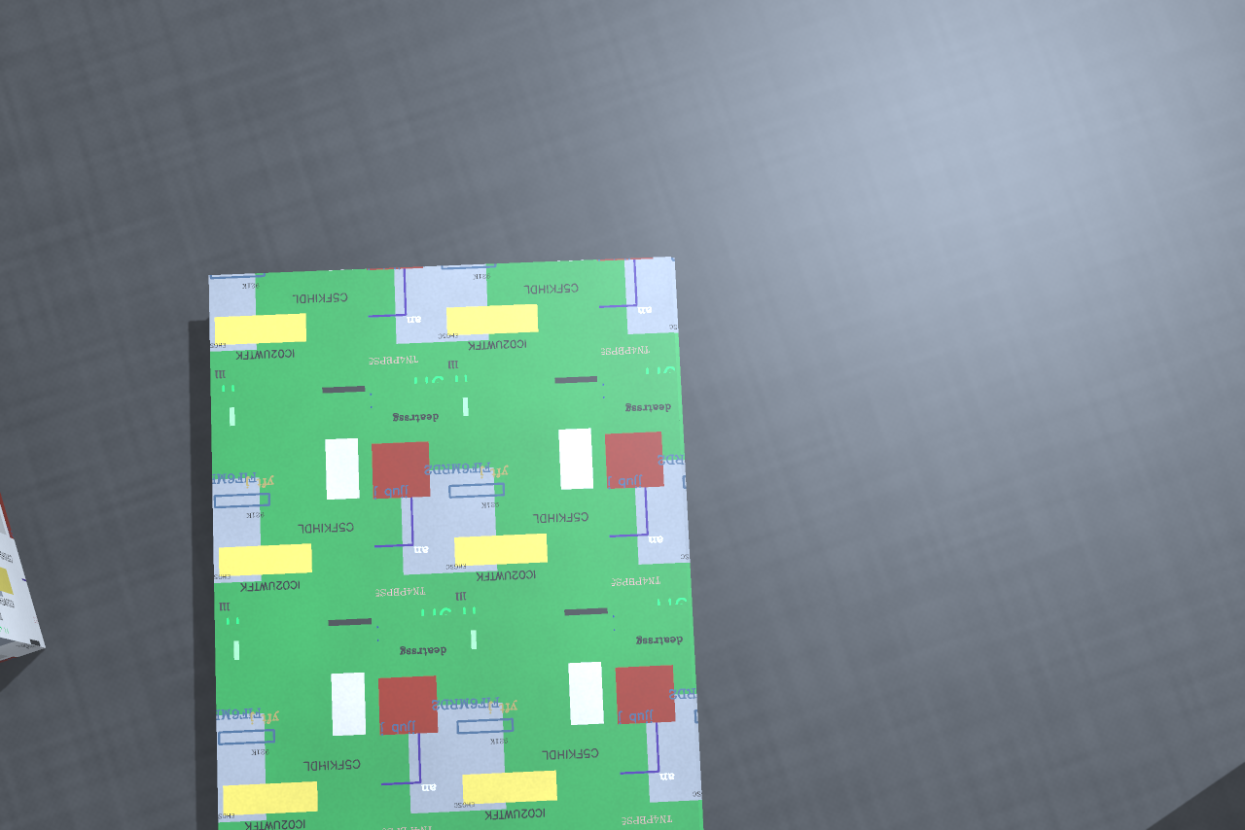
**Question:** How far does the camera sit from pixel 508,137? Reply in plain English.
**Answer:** Close to 24.0 in.

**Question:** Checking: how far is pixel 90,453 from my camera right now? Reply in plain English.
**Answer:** Pixel 90,453 sits about 23.4 in away.

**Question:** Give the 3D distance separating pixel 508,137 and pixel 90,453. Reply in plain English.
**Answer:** roughly 5.5 in

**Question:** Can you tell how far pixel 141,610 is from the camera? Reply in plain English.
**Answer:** About 23.1 in from the camera.

